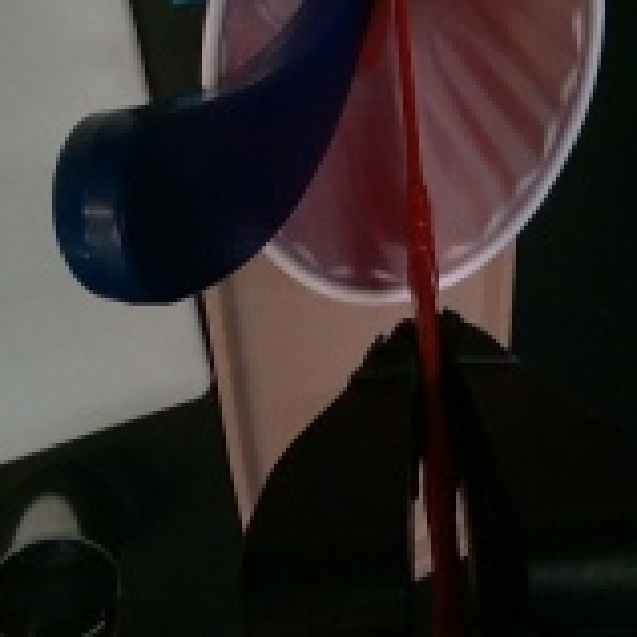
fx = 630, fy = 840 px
Q: Depth estimate for pixel column 26, row 6, please.
(a) 12 centimeters
(b) 23 centimeters
A: b
Q: Estimate the distance between the camera and the blue knife located at column 223, row 147.
(a) 25 centimeters
(b) 6 centimeters
(c) 12 centimeters
(d) 3 centimeters
A: c
Q: The blue knife located at column 223, row 147 to pixel column 364, row 542, how far?
(a) 3 centimeters
(b) 7 centimeters
(c) 4 centimeters
A: b
Q: From where this photo was taken, how far away is pixel column 364, row 542?
(a) 2 centimeters
(b) 7 centimeters
(c) 4 centimeters
(d) 1 centimeter
A: b
Q: Can you tell how far pixel column 562, row 558 is from the camera?
(a) 12 centimeters
(b) 7 centimeters
(c) 4 centimeters
A: b
